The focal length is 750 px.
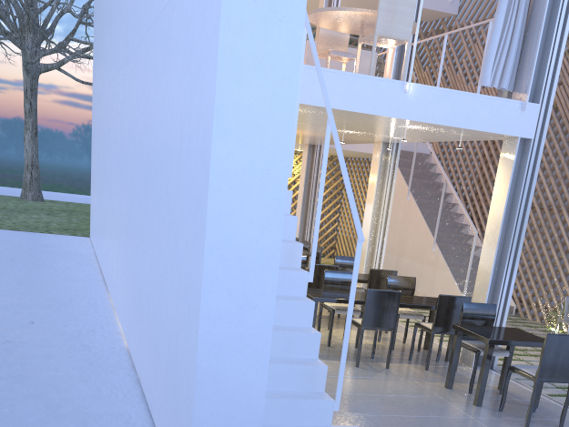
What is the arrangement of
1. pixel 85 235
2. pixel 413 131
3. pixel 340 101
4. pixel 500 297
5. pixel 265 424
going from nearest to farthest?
1. pixel 265 424
2. pixel 340 101
3. pixel 500 297
4. pixel 413 131
5. pixel 85 235

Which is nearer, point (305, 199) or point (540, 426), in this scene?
point (540, 426)

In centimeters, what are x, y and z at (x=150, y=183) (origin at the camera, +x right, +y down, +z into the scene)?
(-52, -10, 310)

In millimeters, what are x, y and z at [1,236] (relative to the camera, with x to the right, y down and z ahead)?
(-3002, 251, 8323)

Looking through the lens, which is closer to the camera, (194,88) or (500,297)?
(194,88)

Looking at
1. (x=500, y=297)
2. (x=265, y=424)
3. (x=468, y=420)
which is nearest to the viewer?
(x=265, y=424)

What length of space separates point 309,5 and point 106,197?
3682mm

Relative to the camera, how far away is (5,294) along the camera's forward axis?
16.3 feet

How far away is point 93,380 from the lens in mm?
3184

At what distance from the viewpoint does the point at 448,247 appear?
279 inches

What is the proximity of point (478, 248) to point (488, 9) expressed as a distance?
217 centimetres

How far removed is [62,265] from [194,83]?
4.82 metres

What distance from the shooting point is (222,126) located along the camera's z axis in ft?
6.17

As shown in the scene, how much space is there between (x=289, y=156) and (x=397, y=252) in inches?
228

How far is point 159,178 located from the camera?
282 centimetres

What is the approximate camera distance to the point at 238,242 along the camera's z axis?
1905 mm

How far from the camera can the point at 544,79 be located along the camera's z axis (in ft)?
13.8

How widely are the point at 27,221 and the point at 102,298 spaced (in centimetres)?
556

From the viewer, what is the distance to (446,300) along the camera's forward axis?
159 inches

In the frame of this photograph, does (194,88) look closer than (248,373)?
No

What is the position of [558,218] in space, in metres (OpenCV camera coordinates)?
(2.23, 0.05, 6.38)

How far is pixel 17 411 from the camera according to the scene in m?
2.67

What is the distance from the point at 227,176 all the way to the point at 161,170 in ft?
3.07
